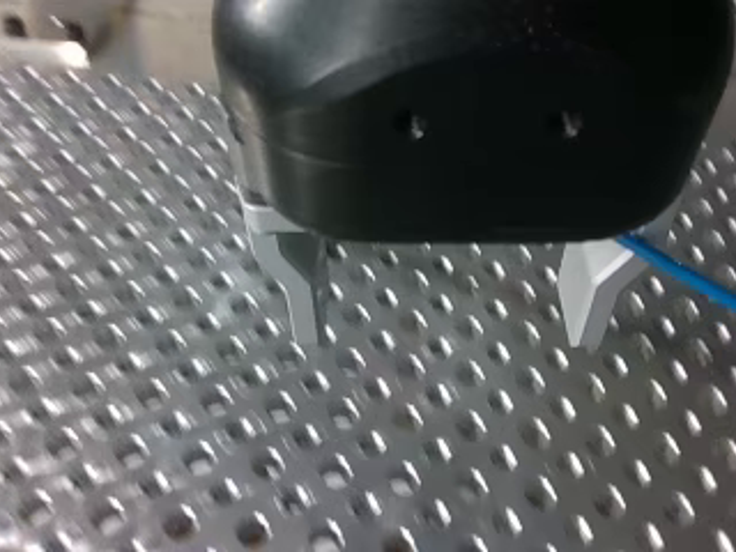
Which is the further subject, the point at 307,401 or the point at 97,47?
the point at 97,47

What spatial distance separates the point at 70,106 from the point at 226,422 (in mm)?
188

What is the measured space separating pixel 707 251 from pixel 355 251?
0.463 feet

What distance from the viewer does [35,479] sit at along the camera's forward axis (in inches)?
7.95

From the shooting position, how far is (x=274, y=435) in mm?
214

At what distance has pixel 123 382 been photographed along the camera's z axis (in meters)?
0.225

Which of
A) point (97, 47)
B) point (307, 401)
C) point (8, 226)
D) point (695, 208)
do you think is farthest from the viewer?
point (97, 47)

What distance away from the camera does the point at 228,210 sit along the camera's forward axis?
11.17 inches

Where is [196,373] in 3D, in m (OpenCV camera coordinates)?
(-0.056, 0.032, 0.229)

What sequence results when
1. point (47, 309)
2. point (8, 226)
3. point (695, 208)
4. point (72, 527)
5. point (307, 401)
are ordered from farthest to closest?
point (695, 208) → point (8, 226) → point (47, 309) → point (307, 401) → point (72, 527)

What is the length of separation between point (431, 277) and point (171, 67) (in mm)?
183

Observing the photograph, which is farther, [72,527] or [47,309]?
[47,309]

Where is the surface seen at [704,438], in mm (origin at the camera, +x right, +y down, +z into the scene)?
(107, 52, 218)

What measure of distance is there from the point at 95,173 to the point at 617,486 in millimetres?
233

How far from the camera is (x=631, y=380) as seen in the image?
233 millimetres

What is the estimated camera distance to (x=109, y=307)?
24.6cm

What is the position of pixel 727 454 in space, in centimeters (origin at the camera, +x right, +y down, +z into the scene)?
(11.3, 5.6, 21.4)

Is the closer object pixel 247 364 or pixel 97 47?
pixel 247 364

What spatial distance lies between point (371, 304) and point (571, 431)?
0.267ft

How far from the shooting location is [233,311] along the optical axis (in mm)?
248

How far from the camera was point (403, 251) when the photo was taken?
27.1cm

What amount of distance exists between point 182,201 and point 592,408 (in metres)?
0.176

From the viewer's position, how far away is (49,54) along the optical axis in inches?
14.00
